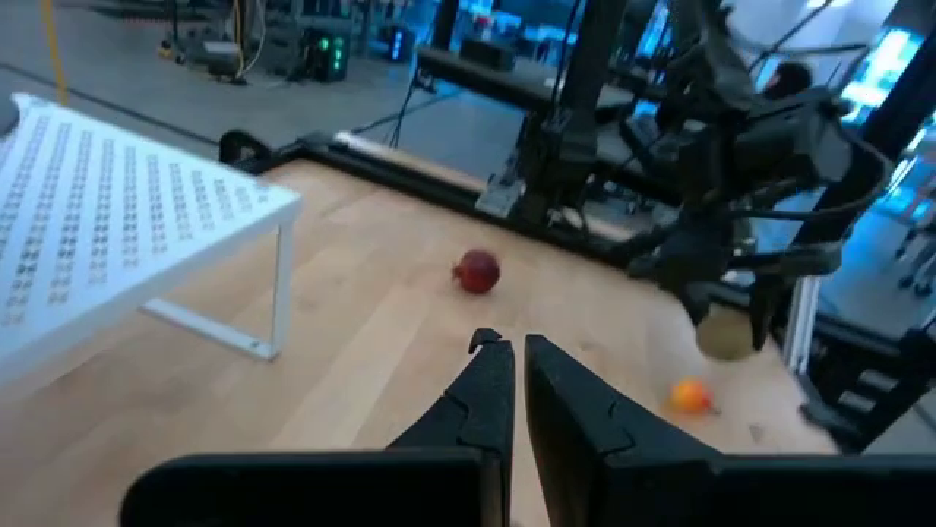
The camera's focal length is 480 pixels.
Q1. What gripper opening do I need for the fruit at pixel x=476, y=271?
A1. 4.8 centimeters

